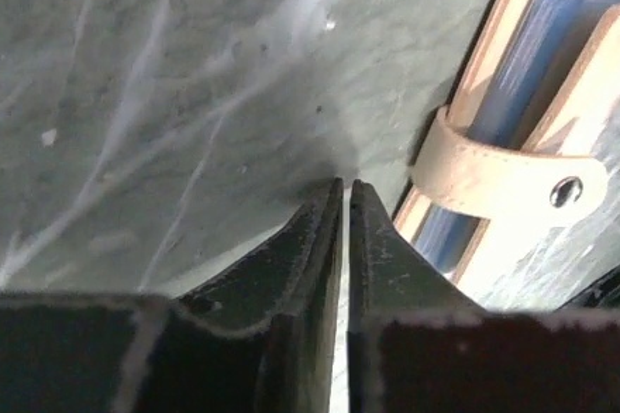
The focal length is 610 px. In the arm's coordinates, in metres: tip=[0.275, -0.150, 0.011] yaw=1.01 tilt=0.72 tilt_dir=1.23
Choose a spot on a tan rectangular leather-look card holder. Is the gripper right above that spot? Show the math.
Tan rectangular leather-look card holder: at (527, 188)
Going straight down, the gripper lands at: (336, 183)
Gap right in the image: about 0.038 m
Gap up in the image: about -0.003 m
Image right, in the arm's axes = (cos(yaw), sin(yaw)) = (cos(1.01), sin(1.01)) = (0.532, 0.847)
Image up, in the arm's axes = (-sin(yaw), cos(yaw)) = (-0.847, 0.532)
Move = gap right * image right + gap up * image up = 0.038 * (0.532, 0.847) + (-0.003) * (-0.847, 0.532) = (0.023, 0.031) m
New position = tip + move = (0.275, -0.150) + (0.023, 0.031) = (0.298, -0.119) m
Length of the move = sqrt(0.023^2 + 0.031^2) = 0.039 m
Lined up (within 0.02 m)? 0.039 >= 0.02, so no
